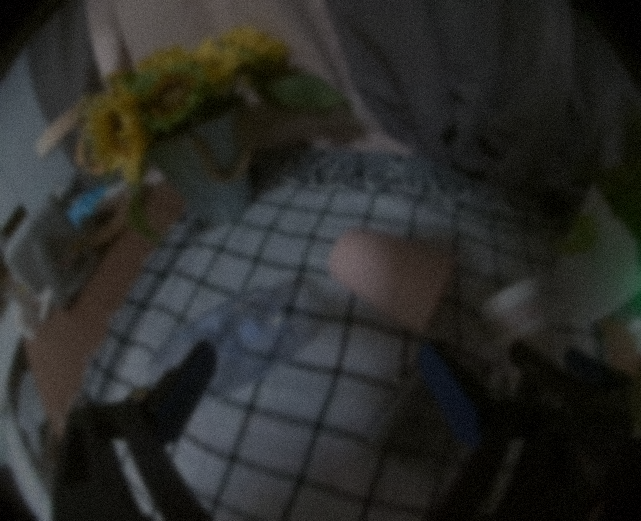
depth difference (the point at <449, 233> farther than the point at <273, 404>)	0.100m
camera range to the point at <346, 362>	0.208m
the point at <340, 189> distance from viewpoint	0.358m
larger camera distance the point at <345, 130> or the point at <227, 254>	The point at <345, 130>
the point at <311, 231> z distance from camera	0.312m
